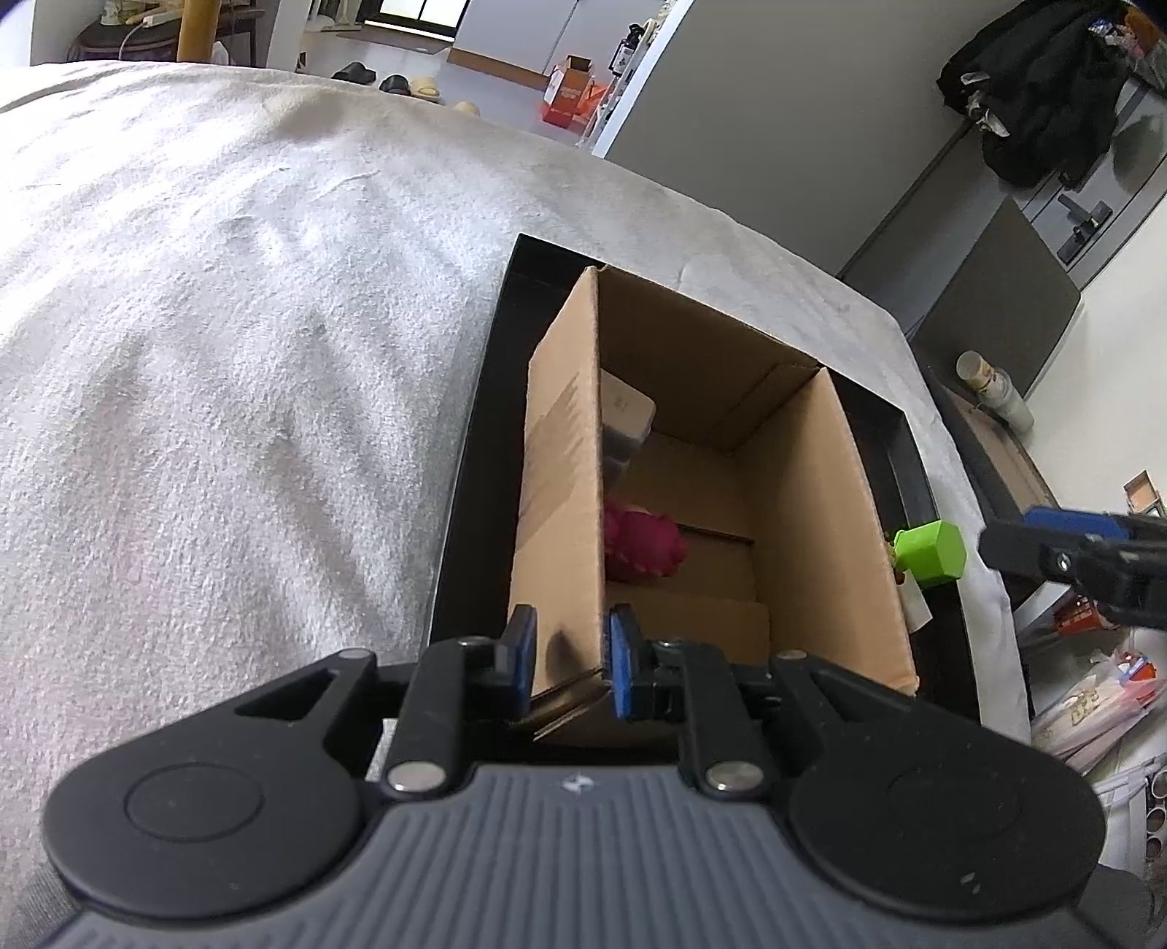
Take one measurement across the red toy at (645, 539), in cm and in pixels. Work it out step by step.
True size ≈ 3.4 cm
Endpoints: (645, 511), (645, 582)
Size in the image = 582 − 511 = 71 px
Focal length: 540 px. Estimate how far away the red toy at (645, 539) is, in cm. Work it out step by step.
Distance from the camera = focal length × true size / size in the image = 540 × 3.4 / 71 = 25.9 cm
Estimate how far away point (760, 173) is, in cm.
140.6
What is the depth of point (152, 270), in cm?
26.2
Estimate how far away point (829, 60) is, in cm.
105.4
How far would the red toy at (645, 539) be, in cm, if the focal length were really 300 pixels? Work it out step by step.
Distance from the camera = focal length × true size / size in the image = 300 × 3.4 / 71 = 14.4 cm
